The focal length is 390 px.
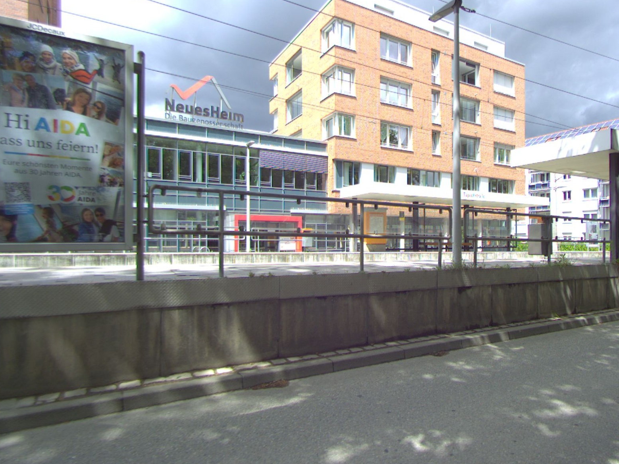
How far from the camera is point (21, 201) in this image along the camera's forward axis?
3.48 metres

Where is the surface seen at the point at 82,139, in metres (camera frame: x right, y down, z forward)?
(-2.02, -0.80, 3.69)

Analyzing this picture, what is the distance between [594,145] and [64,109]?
361 inches

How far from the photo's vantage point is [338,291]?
15.4 ft

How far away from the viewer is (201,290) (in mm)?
3998

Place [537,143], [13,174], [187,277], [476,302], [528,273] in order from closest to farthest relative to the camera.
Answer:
[13,174]
[187,277]
[476,302]
[528,273]
[537,143]

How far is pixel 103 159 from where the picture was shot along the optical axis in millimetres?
3736

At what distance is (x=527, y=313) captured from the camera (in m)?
6.37

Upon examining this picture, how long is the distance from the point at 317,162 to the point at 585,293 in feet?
59.6

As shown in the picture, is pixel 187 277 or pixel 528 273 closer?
pixel 187 277

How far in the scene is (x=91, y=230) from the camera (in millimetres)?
3680

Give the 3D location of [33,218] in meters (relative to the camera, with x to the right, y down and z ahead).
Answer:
(-2.33, -0.11, 3.52)

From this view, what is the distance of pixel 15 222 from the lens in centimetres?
347

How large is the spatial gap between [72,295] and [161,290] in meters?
0.70

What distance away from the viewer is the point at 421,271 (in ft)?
17.4

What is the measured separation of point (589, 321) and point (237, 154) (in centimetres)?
1865

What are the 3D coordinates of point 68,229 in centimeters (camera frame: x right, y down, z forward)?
(-210, -2, 361)

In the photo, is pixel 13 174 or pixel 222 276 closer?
pixel 13 174

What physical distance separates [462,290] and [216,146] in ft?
61.1

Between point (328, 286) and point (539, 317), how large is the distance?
167 inches

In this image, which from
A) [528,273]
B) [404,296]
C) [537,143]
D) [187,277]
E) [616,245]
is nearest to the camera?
[187,277]

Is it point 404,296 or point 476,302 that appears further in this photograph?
point 476,302

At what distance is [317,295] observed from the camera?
181 inches
